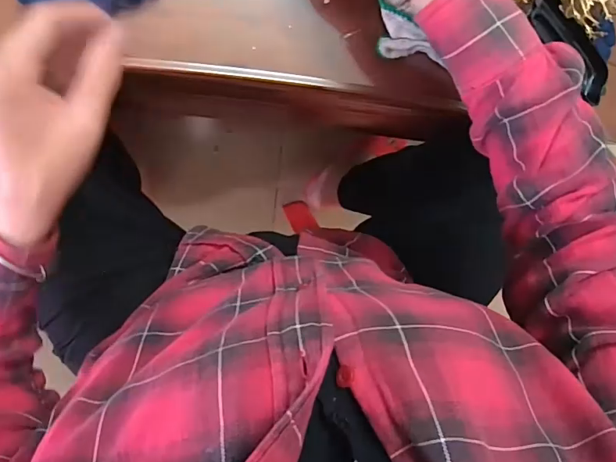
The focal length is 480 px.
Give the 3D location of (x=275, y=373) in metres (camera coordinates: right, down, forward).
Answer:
(-0.014, 0.067, 0.221)

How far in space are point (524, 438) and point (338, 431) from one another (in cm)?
8.9

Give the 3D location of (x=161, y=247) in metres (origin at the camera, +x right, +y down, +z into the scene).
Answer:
(-0.136, 0.016, 0.438)

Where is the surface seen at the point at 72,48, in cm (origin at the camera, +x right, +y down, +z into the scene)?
(-12.0, -9.3, 21.4)

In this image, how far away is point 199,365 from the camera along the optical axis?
0.231 m

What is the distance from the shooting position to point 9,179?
0.215 metres

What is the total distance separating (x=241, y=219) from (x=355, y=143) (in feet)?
0.833

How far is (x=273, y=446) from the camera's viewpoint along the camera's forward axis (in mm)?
172

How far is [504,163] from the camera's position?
0.314 metres

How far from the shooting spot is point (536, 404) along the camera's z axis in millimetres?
228

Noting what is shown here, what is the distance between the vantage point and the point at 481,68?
0.918 ft

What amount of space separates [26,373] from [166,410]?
168 mm

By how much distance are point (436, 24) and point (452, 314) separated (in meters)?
0.176

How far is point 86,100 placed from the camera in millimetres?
223

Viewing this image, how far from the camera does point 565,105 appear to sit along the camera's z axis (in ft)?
0.875

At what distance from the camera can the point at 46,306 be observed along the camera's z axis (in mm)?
405
